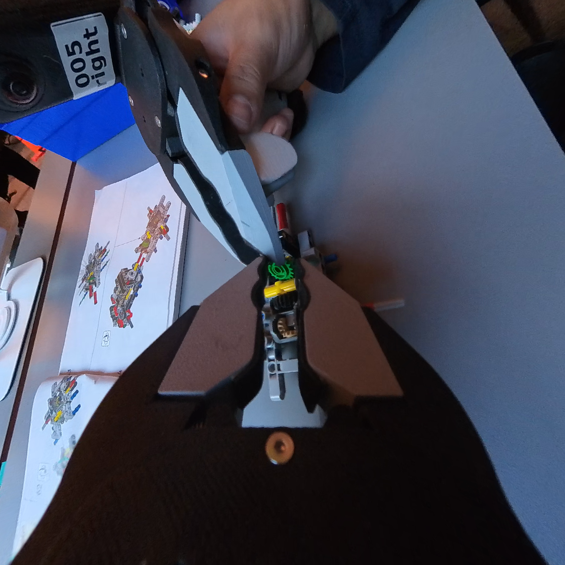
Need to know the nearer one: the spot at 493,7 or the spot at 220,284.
The spot at 220,284.
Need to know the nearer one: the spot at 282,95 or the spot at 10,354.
The spot at 282,95.
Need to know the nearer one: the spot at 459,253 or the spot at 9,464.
The spot at 459,253.
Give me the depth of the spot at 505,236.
129 millimeters.
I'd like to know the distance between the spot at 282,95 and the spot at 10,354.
525 millimeters.
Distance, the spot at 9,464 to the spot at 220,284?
373 millimeters.
